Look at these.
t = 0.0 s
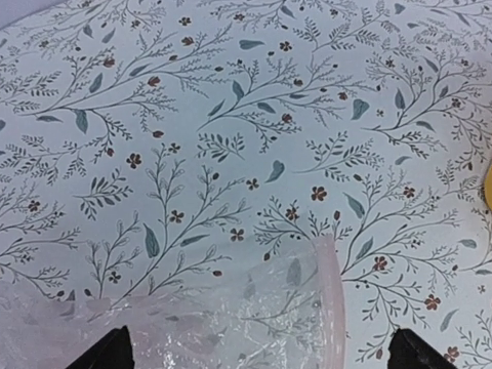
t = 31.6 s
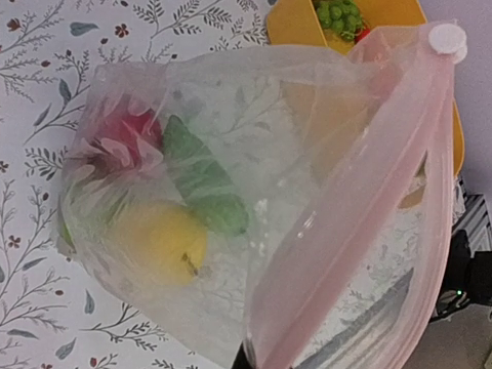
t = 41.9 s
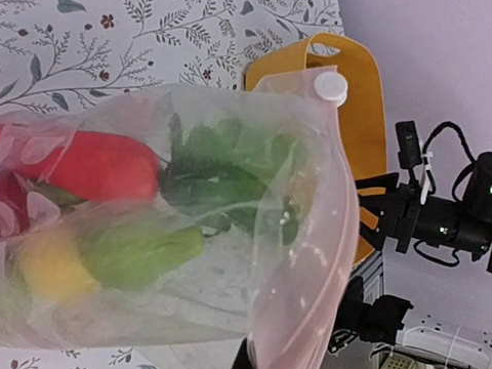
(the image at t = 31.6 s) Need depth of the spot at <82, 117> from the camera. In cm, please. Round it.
approximately 33 cm

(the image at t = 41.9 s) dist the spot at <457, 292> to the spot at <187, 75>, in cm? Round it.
approximately 75 cm

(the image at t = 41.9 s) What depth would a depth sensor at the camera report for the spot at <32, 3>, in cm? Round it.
approximately 26 cm

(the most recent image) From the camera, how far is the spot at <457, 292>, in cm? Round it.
approximately 69 cm

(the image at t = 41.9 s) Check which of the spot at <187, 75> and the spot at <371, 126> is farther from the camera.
the spot at <371, 126>

